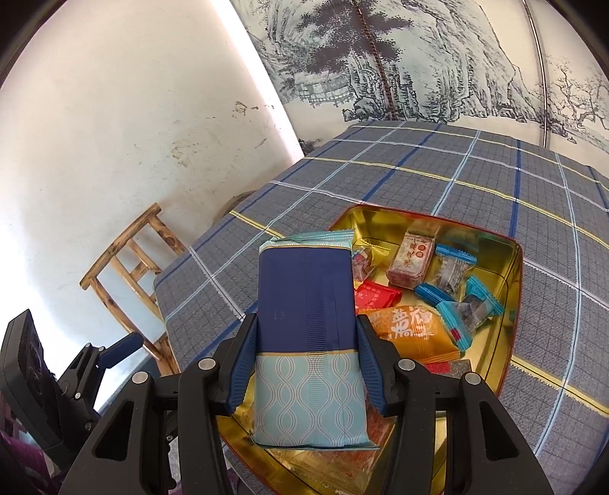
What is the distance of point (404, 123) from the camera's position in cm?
50.9

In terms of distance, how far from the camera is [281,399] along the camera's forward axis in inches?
3.45

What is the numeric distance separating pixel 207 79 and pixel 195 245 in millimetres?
779

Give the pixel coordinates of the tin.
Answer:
(510,304)

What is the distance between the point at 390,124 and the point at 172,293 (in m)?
0.64

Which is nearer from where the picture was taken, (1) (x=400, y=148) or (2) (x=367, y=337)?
(2) (x=367, y=337)

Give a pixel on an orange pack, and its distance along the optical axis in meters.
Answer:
(411,331), 0.140 meters

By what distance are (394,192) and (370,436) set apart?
0.990 feet

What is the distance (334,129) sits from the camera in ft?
2.70

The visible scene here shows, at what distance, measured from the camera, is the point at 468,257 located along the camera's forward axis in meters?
0.18

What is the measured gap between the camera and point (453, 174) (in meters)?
0.30

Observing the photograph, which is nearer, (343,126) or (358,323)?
(358,323)

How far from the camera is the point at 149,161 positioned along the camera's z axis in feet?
2.26

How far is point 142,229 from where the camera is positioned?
73.9 centimetres

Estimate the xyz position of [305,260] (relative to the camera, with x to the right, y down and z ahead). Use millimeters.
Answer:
(0, 1, 122)

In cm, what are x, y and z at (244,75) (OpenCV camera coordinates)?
(-26.4, -79.9, 77.4)

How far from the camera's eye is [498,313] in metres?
0.14

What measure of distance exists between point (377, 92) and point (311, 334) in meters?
0.78

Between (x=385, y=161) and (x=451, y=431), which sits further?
(x=385, y=161)
